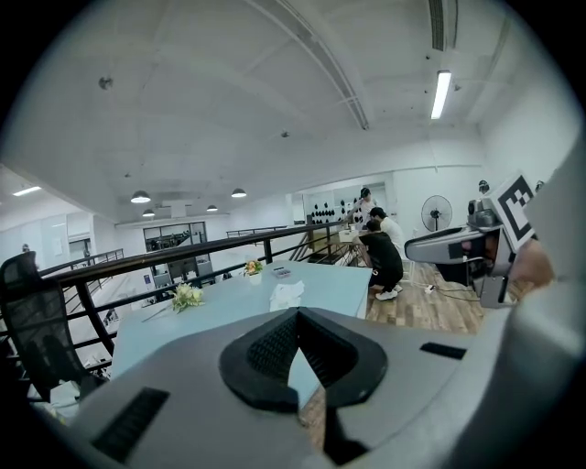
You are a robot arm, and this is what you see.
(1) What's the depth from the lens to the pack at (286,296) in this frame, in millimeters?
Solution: Around 520 mm.
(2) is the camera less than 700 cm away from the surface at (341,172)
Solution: Yes.
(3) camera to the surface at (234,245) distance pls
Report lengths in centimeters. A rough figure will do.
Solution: Around 100 cm.
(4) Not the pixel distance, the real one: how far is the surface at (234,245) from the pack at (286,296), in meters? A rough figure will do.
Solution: Around 0.66 m.
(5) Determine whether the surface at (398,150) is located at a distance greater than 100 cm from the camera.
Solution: Yes.
